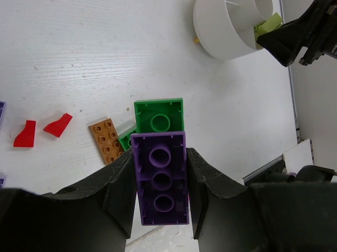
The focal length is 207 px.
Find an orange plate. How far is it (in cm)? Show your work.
Position in the image: (107, 140)
Edges: (97, 145), (117, 136)
Span in the image = √((117 - 97)² + (145 - 136)²) = 22 px
Real span ≈ 3.1 cm
Distance = focal length × real span / span in the image = 207 × 3.1 / 22 = 29.2 cm
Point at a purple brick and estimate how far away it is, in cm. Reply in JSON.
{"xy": [160, 181], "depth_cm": 13.2}
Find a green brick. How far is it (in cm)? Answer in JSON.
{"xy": [159, 116], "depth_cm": 13.8}
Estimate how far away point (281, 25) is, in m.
0.346
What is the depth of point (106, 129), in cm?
29.6
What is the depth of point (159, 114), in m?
0.134
